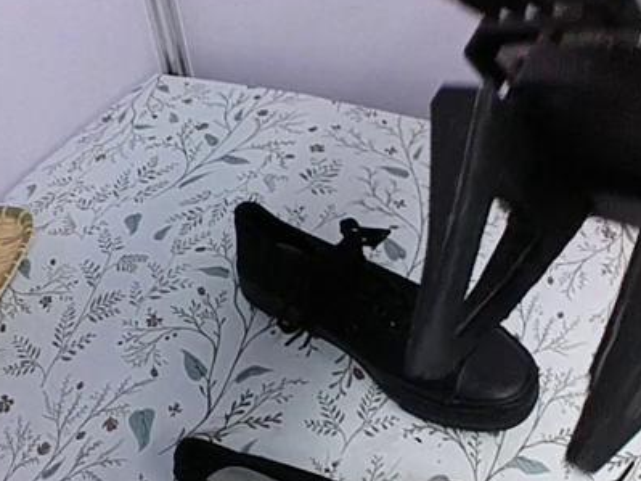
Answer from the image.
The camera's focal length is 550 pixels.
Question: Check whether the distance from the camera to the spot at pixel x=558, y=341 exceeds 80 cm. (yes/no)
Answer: no

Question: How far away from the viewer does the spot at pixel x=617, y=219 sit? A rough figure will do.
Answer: around 16 cm

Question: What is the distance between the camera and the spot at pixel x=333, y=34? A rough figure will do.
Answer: around 66 cm

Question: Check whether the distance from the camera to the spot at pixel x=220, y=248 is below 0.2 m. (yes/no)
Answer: no

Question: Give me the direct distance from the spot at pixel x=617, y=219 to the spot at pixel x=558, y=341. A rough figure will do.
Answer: around 26 cm

